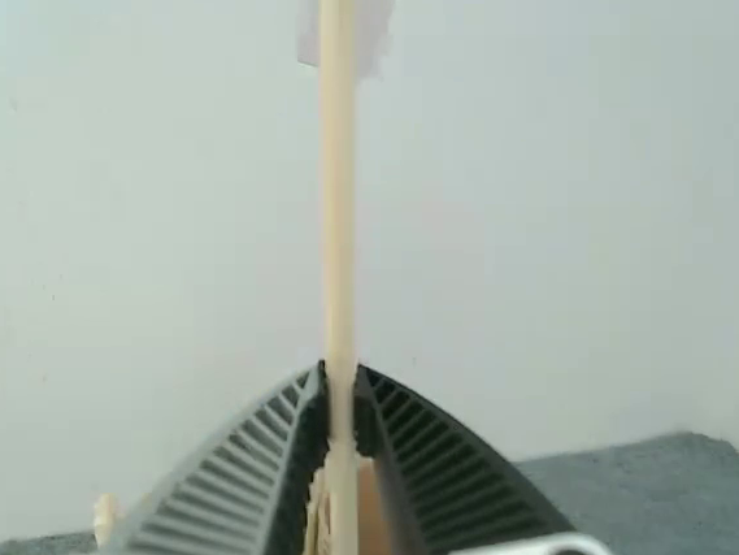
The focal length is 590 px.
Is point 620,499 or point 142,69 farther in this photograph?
point 620,499

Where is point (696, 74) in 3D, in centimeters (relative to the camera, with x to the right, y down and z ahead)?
(27.9, -17.2, 50.0)

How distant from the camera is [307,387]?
11.8cm

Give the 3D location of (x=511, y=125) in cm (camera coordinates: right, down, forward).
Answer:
(10.7, -11.5, 44.6)

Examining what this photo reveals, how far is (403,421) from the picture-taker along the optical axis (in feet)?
0.350

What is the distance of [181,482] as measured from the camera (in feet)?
0.301

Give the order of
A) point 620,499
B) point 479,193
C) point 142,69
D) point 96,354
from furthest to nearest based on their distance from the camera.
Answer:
point 620,499 > point 479,193 > point 96,354 > point 142,69

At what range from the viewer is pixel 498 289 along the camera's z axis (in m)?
0.498

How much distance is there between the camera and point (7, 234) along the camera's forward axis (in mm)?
331

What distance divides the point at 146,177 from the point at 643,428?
577 millimetres

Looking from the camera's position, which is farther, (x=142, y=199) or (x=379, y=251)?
(x=379, y=251)

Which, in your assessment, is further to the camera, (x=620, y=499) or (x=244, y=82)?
(x=620, y=499)

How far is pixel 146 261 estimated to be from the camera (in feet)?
1.210

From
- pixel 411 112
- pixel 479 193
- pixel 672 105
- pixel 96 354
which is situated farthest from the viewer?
pixel 672 105

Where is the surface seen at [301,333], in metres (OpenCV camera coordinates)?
(-0.050, 0.041, 0.433)

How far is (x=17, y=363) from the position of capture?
35.6cm

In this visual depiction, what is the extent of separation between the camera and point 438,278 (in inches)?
18.47

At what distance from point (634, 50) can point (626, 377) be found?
0.323 meters

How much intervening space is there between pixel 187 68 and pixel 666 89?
386 millimetres

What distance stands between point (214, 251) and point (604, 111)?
0.326 meters

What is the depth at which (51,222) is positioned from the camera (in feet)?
1.111

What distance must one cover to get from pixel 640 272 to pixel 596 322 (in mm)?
64

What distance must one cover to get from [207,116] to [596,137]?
1.020 feet
